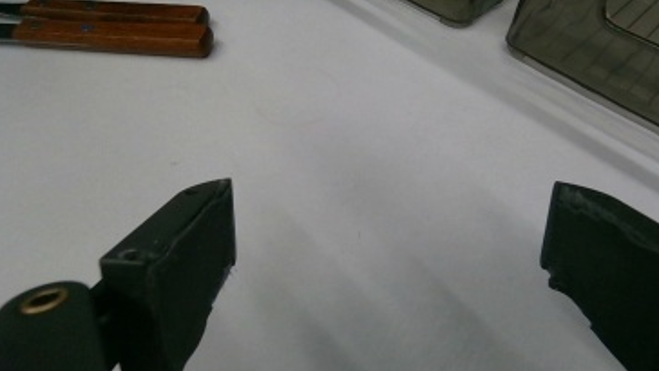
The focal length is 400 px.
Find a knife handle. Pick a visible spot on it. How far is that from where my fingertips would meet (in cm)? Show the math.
Where the fingertips would meet: pixel (380, 193), depth: about 11.2 cm
Knife handle: pixel (134, 38), depth: about 18.9 cm
Ahead = object depth - fingertip depth = 18.9 - 11.2 = 7.7 cm
Right of the fingertips: about -11.2 cm
Down from the fingertips: about -7.0 cm
Distance = sqrt(ahead^2 + right^2 + down^2) = sqrt(7.7^2 + (-11.2)^2 + (-7.0)^2) = 15.3 cm
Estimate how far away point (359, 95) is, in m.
0.176
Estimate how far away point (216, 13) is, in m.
0.217
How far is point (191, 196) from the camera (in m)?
0.082
